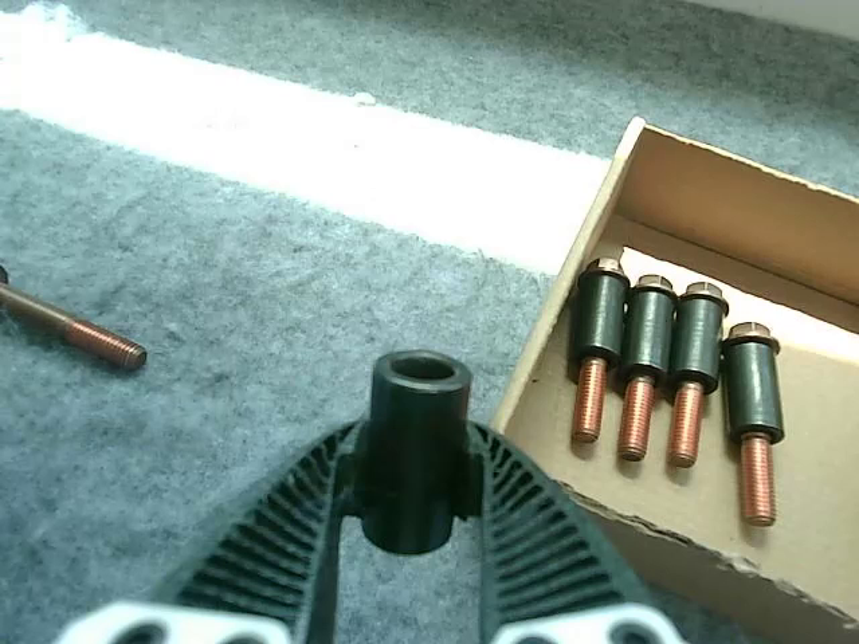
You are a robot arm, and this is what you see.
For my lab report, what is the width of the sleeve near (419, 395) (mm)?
Roughly 21 mm
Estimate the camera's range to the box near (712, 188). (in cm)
Roughly 24.9 cm
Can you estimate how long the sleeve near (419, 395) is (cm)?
Roughly 4.0 cm
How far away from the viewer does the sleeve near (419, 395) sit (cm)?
Roughly 11.1 cm
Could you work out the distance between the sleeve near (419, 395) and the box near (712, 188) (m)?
Roughly 0.192 m
